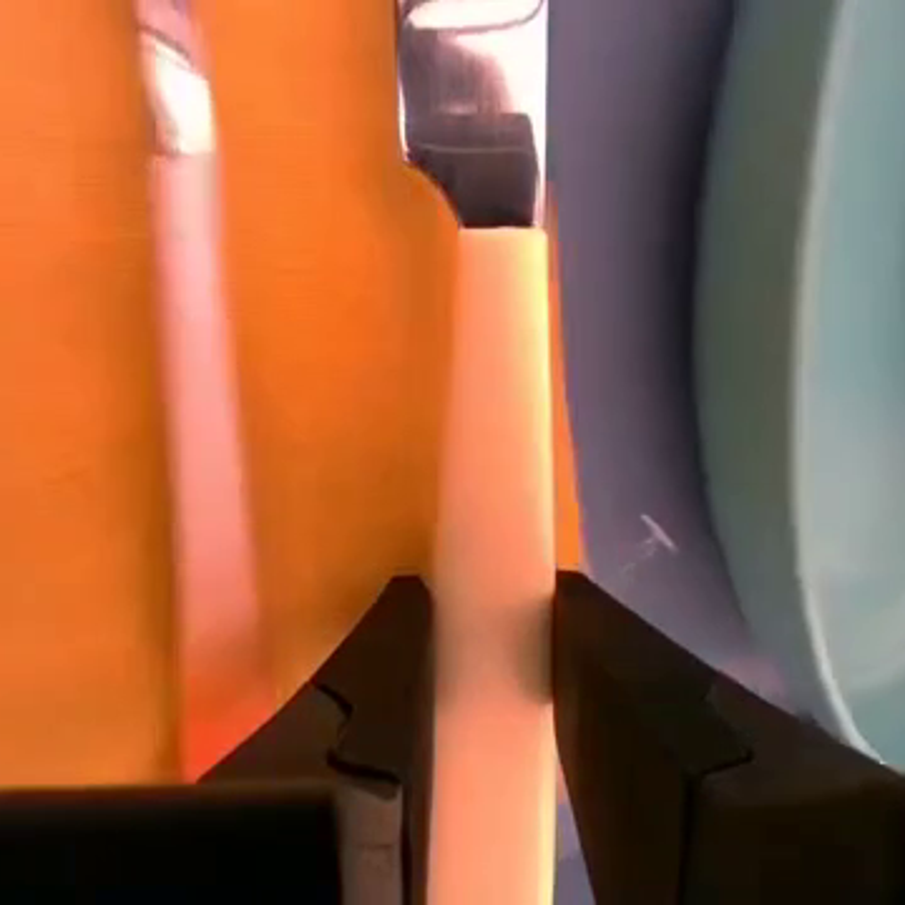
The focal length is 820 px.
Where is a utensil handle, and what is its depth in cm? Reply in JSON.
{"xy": [493, 516], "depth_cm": 10.0}
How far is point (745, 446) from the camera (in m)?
0.137
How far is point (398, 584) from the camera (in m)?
0.103
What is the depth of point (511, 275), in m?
0.100
